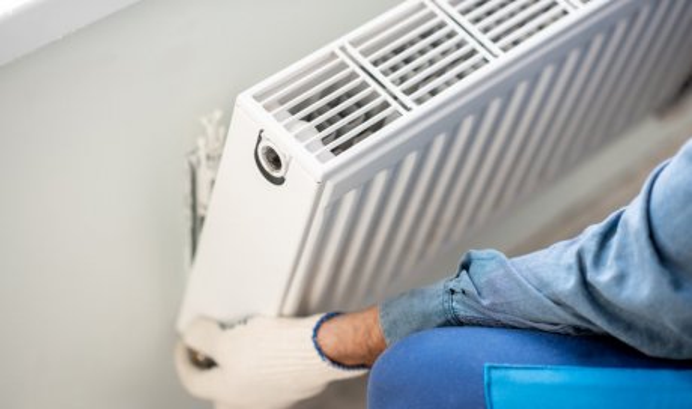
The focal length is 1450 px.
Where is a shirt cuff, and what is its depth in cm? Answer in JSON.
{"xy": [415, 312], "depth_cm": 134.4}
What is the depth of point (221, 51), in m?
1.362
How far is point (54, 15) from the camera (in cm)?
117.7
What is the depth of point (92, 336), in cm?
156.5
